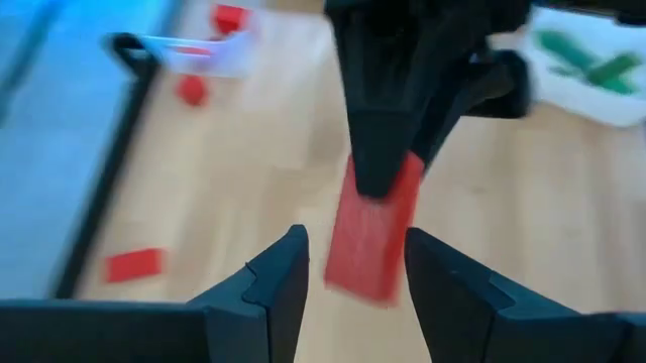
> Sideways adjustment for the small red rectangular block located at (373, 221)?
9 millimetres to the right
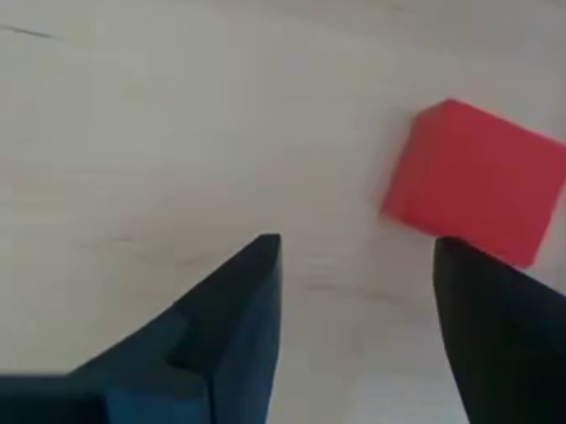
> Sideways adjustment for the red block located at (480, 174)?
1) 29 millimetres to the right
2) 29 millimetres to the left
1
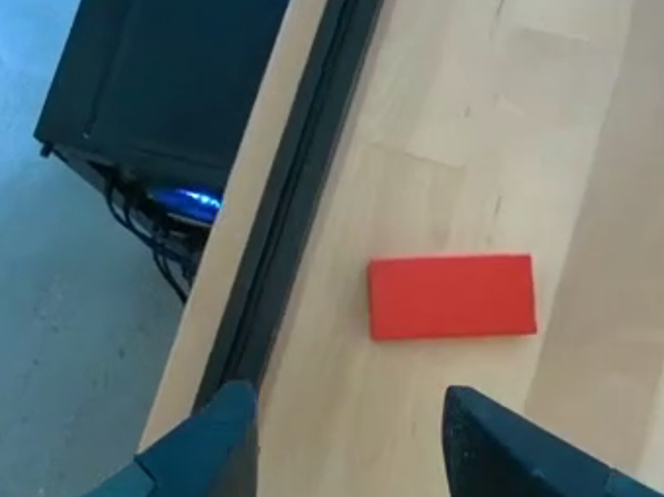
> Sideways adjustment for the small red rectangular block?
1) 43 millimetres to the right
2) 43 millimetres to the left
1
